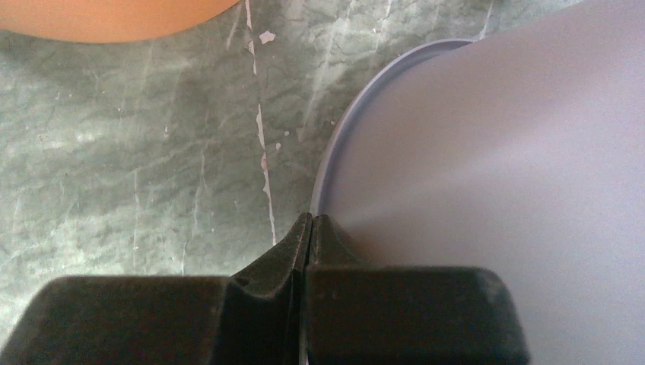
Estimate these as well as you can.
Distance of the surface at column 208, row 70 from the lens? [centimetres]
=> 17.4 centimetres or so.
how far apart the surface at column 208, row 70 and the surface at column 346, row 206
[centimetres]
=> approx 10.5 centimetres
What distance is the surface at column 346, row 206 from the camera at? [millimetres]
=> That's 140 millimetres.
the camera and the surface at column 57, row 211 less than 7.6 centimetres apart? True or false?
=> False.
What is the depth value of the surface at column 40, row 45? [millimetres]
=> Its depth is about 149 millimetres.
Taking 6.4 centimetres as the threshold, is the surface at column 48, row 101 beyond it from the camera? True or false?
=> True.
